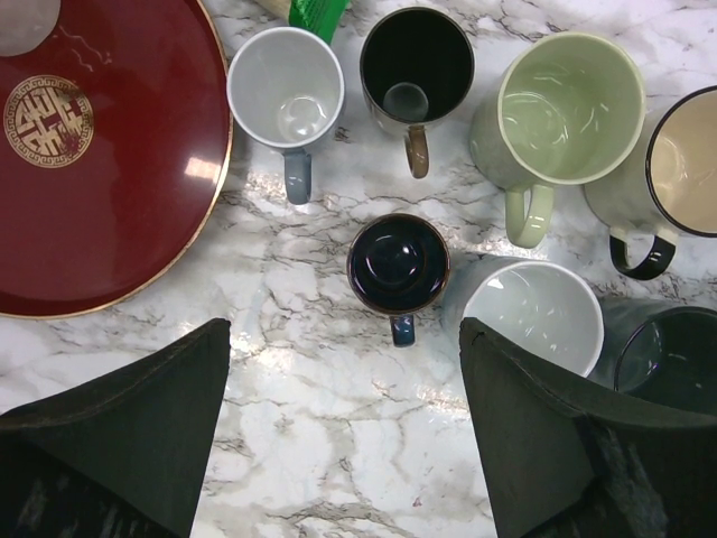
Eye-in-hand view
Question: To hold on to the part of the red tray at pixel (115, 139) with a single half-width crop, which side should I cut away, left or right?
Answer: right

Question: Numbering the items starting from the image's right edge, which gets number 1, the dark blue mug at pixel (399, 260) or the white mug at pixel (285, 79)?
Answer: the dark blue mug

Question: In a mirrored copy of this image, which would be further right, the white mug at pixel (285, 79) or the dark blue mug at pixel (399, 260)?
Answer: the white mug

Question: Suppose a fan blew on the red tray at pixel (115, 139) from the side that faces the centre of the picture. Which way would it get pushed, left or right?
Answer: left

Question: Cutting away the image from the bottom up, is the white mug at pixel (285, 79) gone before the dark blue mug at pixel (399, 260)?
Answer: no

